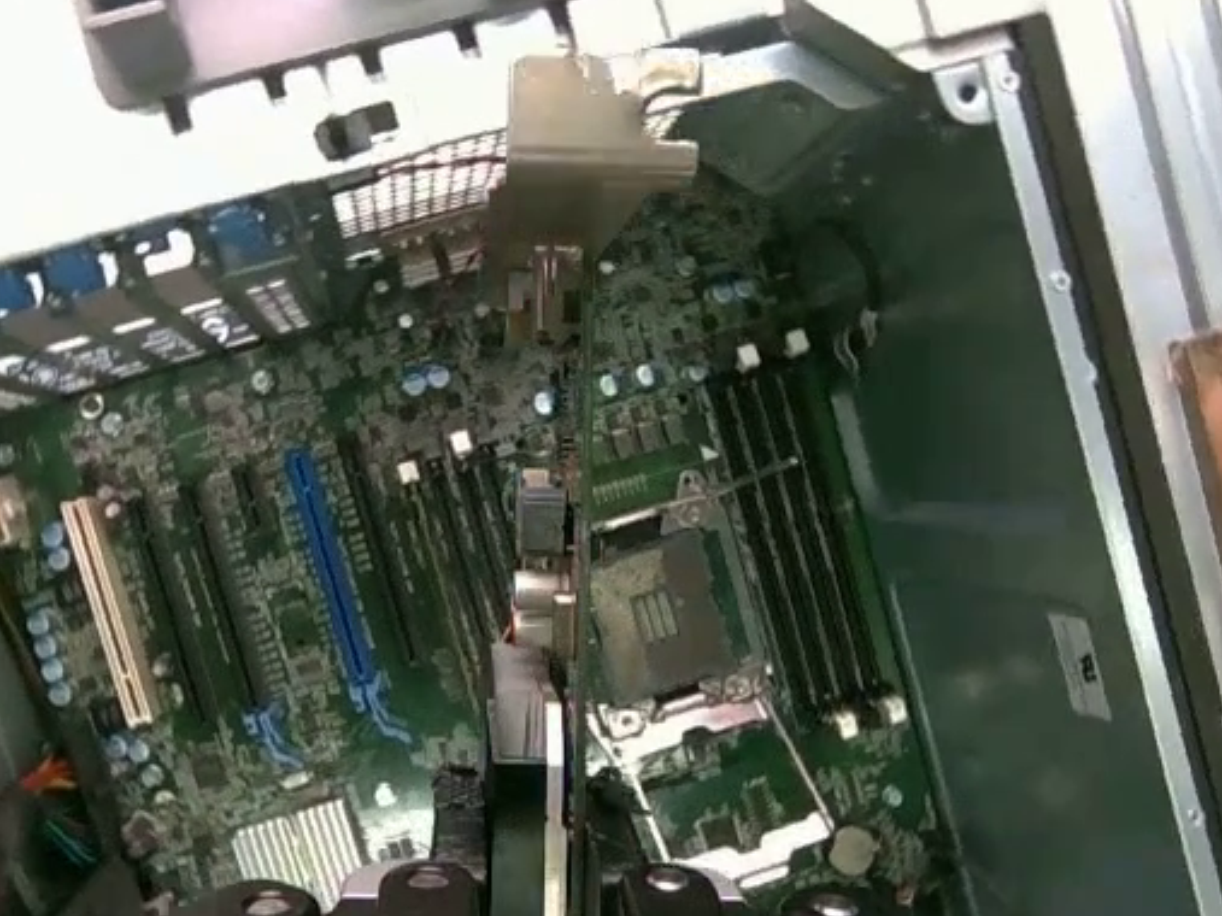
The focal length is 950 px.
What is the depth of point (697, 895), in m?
0.104
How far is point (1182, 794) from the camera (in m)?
0.234
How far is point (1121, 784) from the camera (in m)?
0.255
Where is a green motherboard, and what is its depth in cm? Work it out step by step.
Location: (302, 495)
Edge pixels: (102, 759), (858, 518)
Span in the image = sqrt((858 - 102)^2 + (759 - 518)^2) = 793 px
Actual span ≈ 30.6 cm
Depth = focal length * actual span / span in the image = 950 * 30.6 / 793 = 36.7 cm
